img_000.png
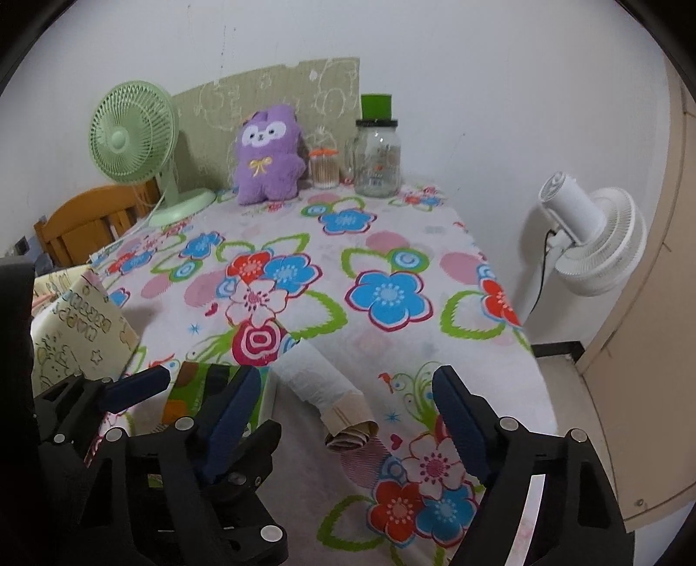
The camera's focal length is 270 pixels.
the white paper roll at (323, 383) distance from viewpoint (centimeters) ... 16.1
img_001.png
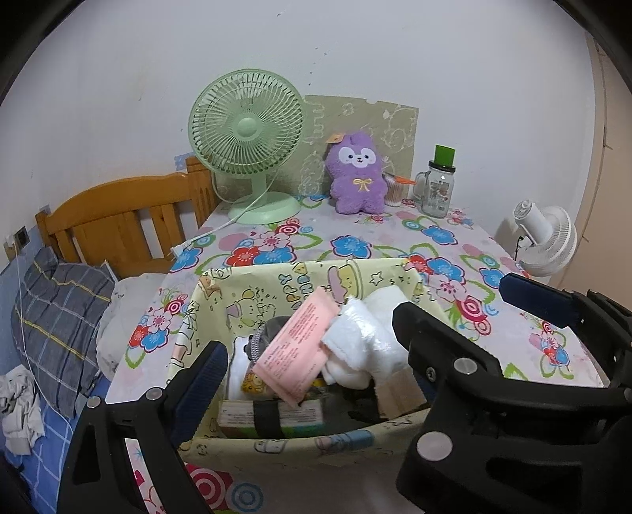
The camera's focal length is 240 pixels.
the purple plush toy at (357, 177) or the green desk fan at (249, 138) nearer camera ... green desk fan
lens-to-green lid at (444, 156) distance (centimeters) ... 48.3
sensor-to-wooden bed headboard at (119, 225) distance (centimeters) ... 60.0
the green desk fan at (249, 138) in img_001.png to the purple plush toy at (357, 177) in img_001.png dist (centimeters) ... 26.4
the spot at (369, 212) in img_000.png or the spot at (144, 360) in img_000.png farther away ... spot at (369, 212) in img_000.png
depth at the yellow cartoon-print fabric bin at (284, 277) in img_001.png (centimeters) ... 21.4
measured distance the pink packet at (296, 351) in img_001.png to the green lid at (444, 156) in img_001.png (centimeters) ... 57.2
